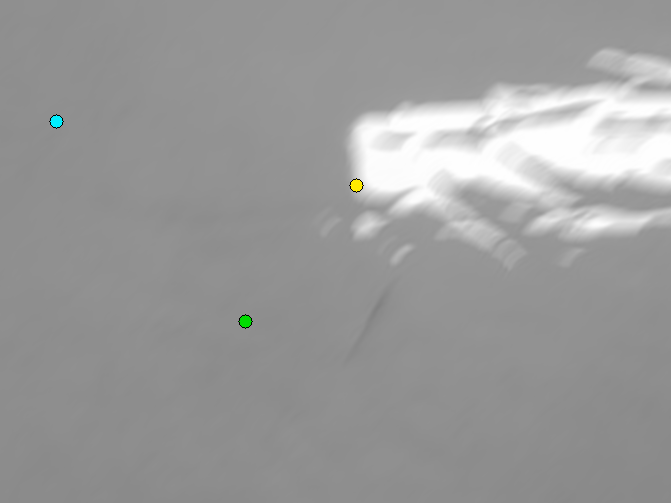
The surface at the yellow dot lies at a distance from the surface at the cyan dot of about 6.3 centimetres.
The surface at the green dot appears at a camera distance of 21.6 centimetres.
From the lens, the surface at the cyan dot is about 23.4 centimetres away.
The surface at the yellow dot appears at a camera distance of 22.7 centimetres.
